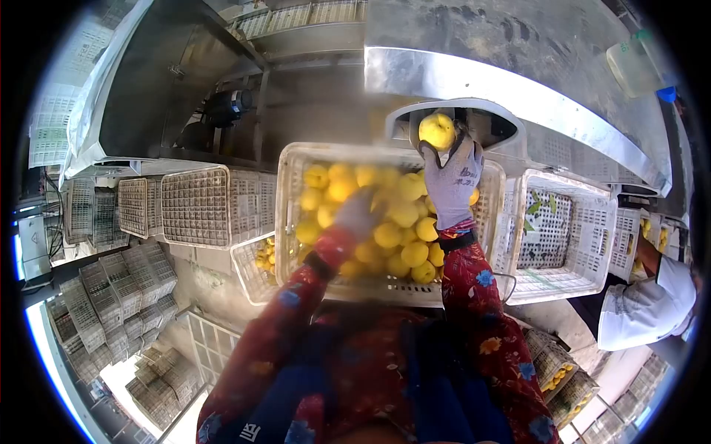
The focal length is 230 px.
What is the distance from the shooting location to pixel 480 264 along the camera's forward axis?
1.052 feet

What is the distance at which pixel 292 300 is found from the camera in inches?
13.80

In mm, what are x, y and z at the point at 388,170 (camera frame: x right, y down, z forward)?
(64, -130, 542)

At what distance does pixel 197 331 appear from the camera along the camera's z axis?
5.872 ft

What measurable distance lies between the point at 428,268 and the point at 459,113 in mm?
398

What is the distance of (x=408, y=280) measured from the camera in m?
0.632

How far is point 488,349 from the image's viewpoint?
0.812 feet

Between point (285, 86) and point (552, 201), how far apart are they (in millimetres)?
1537

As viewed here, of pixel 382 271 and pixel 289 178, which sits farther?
pixel 382 271

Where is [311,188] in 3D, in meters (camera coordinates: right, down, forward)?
(-0.136, -0.093, 0.593)

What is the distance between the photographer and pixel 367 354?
10.72 inches

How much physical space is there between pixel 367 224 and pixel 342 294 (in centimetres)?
19.3

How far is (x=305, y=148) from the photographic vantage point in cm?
47.9

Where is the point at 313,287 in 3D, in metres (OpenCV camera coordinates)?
(-0.082, 0.108, 0.365)

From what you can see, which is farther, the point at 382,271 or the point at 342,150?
the point at 382,271

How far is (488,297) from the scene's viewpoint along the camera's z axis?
303mm

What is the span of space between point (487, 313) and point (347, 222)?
29.5cm

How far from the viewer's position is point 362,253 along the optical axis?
0.594 meters

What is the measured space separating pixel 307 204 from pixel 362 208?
225 mm

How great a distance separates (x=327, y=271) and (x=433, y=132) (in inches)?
11.52
